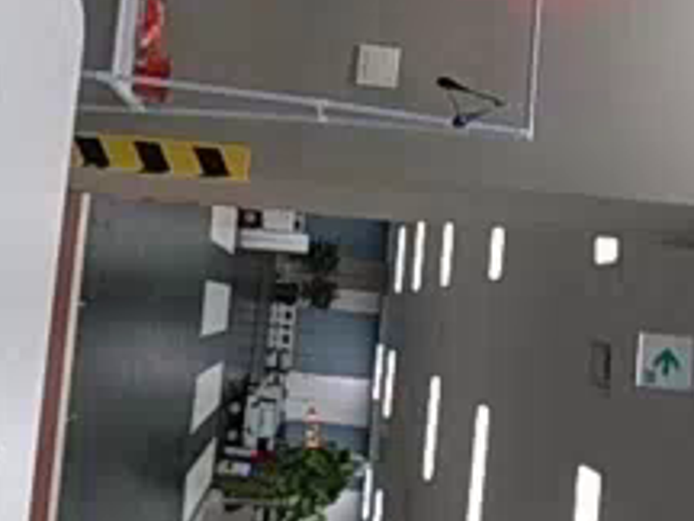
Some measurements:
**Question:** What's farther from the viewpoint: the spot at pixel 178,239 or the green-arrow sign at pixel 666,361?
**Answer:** spot at pixel 178,239

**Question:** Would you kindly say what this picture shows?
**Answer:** It shows an office-like indoor space seen sideways, with a grey floor, plants, furniture and rows of bright ceiling lights.

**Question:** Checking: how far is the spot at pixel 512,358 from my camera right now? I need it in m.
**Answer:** 5.8

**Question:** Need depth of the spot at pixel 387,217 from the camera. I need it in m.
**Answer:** 2.9

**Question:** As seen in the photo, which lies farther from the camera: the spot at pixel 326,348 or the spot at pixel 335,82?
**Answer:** spot at pixel 326,348

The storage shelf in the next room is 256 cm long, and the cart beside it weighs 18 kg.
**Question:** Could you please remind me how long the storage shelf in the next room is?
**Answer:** The storage shelf in the next room is 256 cm long.

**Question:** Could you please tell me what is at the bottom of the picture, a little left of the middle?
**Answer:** A leafy green plant

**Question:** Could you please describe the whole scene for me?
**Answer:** The view is turned on its side and looks into a large indoor room, with a dark grey floor on the left and a grey ceiling with bright strip lights on the right. Plants and furniture stand along the far side of the room. Nearer the camera, a grey wall along the top carries a yellow and black striped marking, and a sign with a green arrow is on the right.

